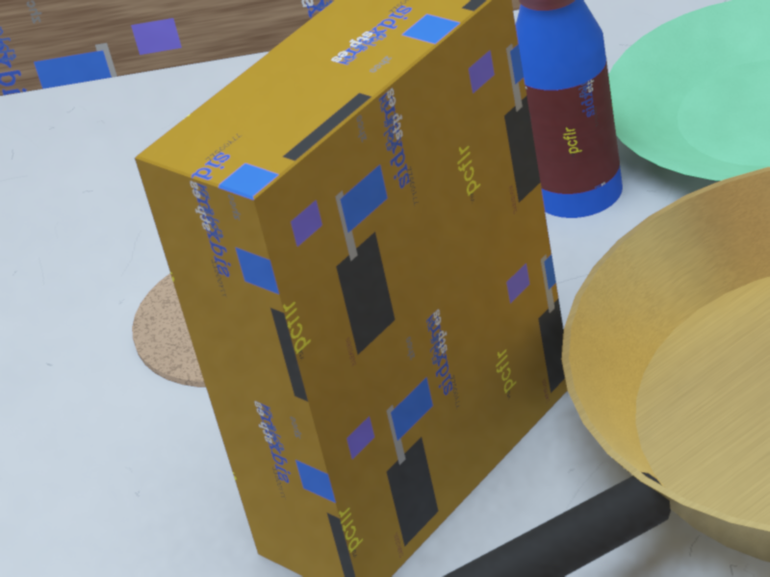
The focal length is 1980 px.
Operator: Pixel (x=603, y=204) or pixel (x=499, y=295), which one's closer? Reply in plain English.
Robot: Measured from the camera, the closer of pixel (x=499, y=295) and pixel (x=603, y=204) is pixel (x=499, y=295).
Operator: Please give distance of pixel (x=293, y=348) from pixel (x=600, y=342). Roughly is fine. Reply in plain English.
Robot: The straight-line distance between pixel (x=293, y=348) and pixel (x=600, y=342) is 7 in.
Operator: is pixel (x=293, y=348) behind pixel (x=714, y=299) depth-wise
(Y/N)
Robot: N
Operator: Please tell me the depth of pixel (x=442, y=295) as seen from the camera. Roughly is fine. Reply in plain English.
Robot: In camera coordinates, pixel (x=442, y=295) has a depth of 31 in.
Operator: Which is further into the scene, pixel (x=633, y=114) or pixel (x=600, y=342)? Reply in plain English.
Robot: Comparing how far pixel (x=633, y=114) and pixel (x=600, y=342) are from the camera, the farther is pixel (x=633, y=114).
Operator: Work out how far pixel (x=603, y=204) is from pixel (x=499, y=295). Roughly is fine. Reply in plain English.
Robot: Pixel (x=603, y=204) and pixel (x=499, y=295) sit about 7 in from each other.
